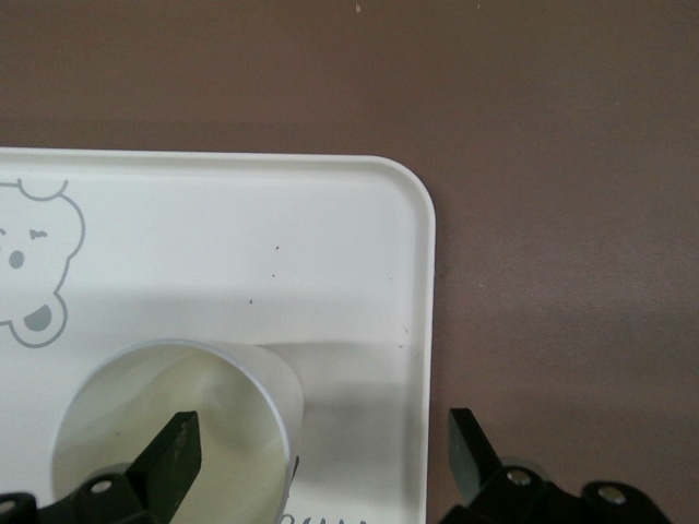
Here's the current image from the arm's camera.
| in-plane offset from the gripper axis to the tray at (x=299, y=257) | left by 15 mm, up by 57 mm |
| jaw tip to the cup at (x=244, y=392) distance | 65 mm |
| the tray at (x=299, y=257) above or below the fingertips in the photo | above |
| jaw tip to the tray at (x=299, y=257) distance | 84 mm |
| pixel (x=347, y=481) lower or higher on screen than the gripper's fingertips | lower |
